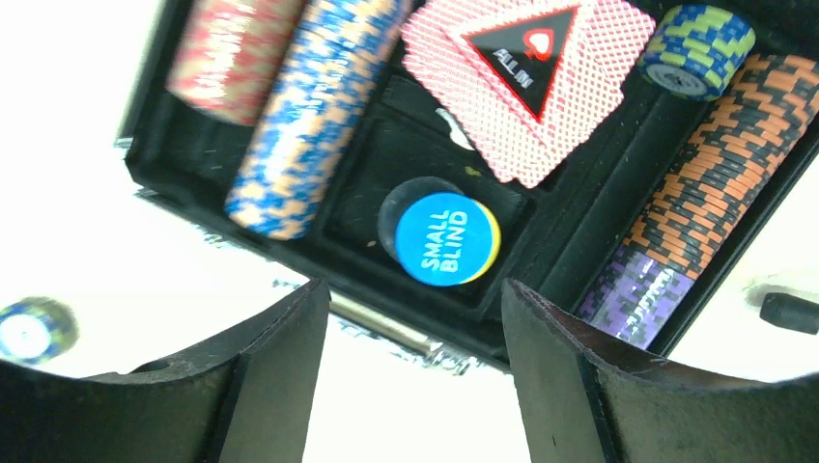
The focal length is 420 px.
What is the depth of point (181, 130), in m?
0.209
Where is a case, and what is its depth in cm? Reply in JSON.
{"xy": [564, 219], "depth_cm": 23.1}
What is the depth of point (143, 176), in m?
0.199
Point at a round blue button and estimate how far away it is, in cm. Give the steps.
Pixel: (447, 231)
Opposite edges: (447, 192), (447, 285)
Apparent span = 285 - 192 = 93 px
True span ≈ 5.0 cm
Distance = focal length * true span / apparent span = 420 * 5.0 / 93 = 22.6 cm
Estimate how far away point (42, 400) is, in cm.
3.7
